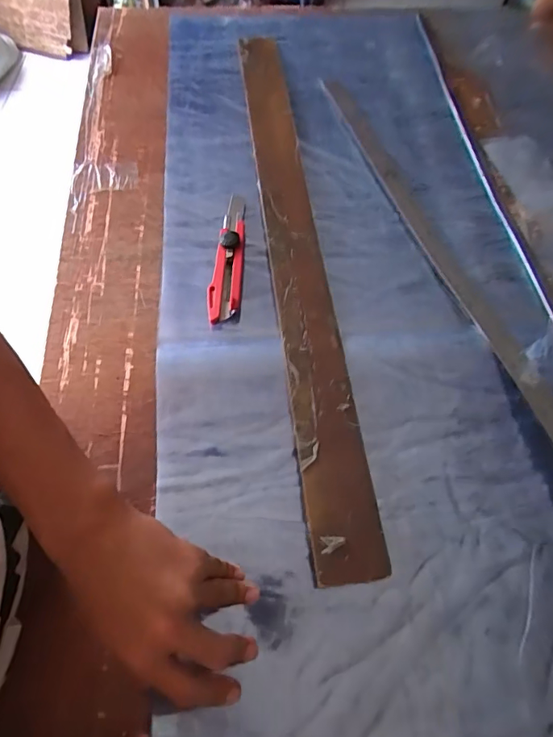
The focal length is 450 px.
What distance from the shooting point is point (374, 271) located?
0.498 metres

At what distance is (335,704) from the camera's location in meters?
0.316

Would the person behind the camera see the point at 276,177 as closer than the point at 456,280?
No

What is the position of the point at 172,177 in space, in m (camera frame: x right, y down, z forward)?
(-0.128, -0.233, 0.553)

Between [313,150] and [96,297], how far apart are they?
349 mm

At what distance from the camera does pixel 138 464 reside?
39.4 centimetres

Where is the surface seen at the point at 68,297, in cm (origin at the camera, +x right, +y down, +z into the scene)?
(-21.6, -7.4, 47.2)

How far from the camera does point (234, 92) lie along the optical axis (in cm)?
66.5

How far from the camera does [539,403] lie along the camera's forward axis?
418mm

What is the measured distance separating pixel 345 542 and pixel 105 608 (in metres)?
0.172

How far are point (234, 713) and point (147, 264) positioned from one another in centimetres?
41.5

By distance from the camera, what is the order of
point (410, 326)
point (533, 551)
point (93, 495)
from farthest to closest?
point (410, 326) > point (533, 551) > point (93, 495)

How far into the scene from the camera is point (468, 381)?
0.423 meters

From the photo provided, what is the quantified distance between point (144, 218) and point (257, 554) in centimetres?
38.9

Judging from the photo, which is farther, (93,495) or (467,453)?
(467,453)

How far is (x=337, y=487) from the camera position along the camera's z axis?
1.200 feet

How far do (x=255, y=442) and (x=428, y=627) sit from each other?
19.5 centimetres

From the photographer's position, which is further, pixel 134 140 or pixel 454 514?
pixel 134 140

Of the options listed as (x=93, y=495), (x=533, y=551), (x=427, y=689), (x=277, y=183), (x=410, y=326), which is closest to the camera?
(x=93, y=495)

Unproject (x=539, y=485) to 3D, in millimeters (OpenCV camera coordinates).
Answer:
(230, 102, 396)

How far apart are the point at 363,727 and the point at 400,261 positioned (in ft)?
1.379

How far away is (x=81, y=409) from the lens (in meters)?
0.419

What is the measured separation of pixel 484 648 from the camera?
33.6cm
